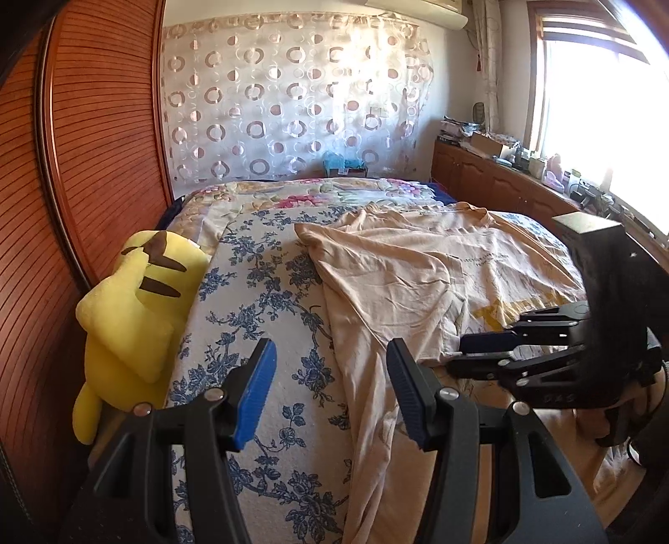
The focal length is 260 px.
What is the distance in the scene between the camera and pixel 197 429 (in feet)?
0.186

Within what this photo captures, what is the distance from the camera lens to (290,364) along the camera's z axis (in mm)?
197

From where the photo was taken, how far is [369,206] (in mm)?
407

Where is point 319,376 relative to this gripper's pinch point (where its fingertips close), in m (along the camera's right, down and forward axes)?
(-0.010, 0.042, 0.059)

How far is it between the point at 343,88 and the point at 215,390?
2193mm

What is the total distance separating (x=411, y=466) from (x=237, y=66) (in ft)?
7.312

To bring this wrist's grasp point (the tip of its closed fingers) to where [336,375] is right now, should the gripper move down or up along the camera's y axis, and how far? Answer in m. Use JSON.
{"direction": "down", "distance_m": 0.041}

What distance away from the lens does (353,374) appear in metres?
0.175

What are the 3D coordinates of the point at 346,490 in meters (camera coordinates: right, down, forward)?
(0.009, 0.133, 0.121)

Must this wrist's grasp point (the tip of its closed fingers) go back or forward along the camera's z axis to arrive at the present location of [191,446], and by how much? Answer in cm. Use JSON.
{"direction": "back", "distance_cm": 8.1}

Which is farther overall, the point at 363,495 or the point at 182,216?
the point at 182,216

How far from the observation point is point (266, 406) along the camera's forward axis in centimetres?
16.7

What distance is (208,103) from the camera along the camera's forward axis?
146.6cm

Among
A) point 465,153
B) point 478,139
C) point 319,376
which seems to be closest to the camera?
point 319,376

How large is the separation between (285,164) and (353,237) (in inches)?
74.79

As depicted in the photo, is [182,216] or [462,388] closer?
[462,388]

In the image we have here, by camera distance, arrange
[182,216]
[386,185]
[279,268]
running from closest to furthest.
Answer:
[279,268]
[182,216]
[386,185]

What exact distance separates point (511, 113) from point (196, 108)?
8.375 feet

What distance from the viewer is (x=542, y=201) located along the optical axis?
110.1 cm

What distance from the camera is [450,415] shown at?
2.53 inches

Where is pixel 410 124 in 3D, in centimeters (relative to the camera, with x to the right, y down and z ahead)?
(67.4, -132.2, 185.2)

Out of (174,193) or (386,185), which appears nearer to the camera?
(386,185)

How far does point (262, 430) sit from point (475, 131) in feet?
7.518

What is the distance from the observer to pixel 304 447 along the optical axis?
0.474ft

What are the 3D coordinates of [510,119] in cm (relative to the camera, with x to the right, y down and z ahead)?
(149.8, -133.4, 146.1)

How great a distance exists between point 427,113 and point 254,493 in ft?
8.283

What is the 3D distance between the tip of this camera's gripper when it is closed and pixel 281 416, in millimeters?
79
